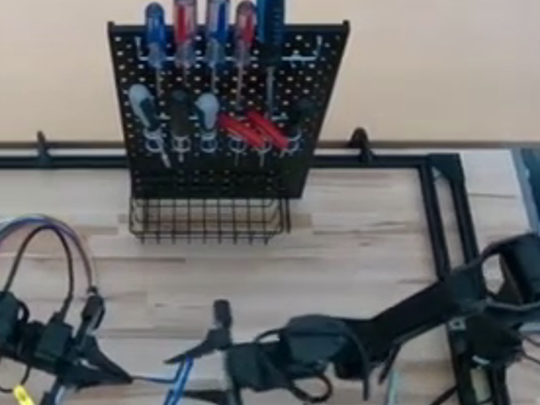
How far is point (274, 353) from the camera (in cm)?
81.5
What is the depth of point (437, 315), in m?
0.714
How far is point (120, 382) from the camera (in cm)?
83.3
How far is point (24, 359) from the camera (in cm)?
83.3
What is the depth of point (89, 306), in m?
0.851
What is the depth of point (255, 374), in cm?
75.4
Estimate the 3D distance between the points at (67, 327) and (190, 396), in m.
0.184
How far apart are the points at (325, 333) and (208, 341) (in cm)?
15.7
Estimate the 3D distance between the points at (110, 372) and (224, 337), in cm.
16.2
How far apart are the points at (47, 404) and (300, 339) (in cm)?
32.6
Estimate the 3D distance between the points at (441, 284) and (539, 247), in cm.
10.8
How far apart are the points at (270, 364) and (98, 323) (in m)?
0.255
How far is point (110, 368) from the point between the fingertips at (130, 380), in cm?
3.1
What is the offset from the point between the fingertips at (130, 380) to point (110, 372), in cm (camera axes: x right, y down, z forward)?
-2.8, -0.8, 1.2
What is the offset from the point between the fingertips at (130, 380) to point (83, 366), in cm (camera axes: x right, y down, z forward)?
-6.0, -2.1, -1.7
